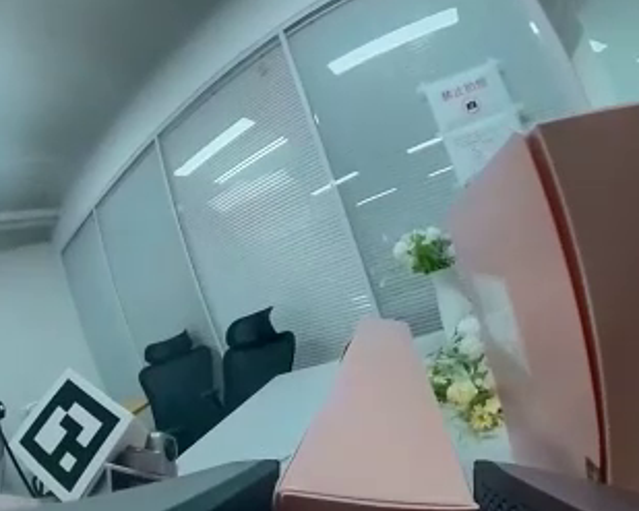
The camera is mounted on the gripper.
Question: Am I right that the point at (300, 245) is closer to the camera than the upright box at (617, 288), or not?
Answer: No

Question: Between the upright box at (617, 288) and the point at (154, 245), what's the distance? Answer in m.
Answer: I get 2.52m.

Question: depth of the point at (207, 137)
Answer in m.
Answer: Approximately 1.88m.

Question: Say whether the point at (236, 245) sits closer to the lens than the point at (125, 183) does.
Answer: Yes

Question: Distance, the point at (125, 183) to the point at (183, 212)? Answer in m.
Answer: 0.79m

